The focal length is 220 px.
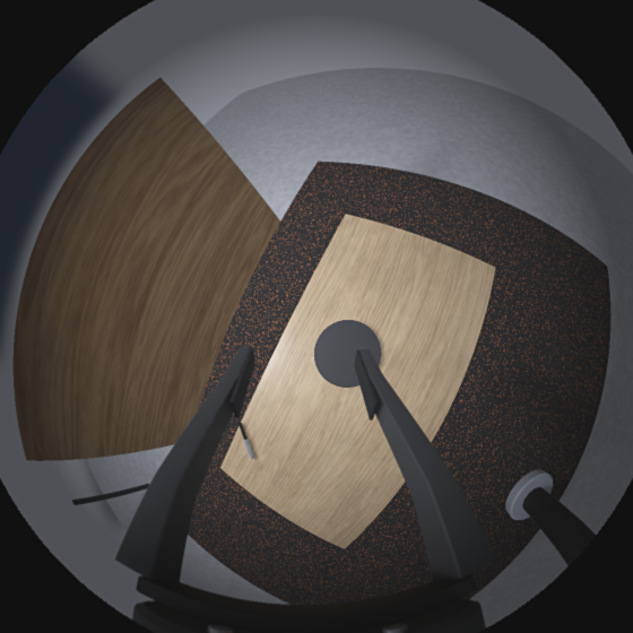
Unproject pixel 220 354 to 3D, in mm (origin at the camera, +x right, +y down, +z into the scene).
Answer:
(-174, 69, 373)

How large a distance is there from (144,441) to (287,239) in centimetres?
81.3

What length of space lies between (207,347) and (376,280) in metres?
0.652

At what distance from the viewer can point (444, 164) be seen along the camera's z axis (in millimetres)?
1179

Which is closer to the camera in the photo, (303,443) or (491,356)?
(491,356)

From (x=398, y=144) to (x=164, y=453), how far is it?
10.848ft

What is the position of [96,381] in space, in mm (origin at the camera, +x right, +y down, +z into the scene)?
(-572, 169, 352)

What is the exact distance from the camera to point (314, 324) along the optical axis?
330 millimetres

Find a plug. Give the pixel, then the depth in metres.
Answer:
(246, 442), 0.309 metres

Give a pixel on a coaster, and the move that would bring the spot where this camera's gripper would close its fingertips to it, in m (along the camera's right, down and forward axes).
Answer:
(343, 350), offset (0.044, 0.024, 0.175)

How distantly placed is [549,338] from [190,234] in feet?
2.691

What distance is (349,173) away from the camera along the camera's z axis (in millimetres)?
383

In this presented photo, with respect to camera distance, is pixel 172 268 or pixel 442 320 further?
pixel 172 268

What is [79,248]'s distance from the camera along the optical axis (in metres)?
0.251

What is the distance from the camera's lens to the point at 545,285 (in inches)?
8.74

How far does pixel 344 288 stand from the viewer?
329mm

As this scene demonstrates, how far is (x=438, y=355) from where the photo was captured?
26.5 centimetres

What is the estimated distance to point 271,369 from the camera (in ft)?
1.098

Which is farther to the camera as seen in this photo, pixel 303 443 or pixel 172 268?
pixel 172 268
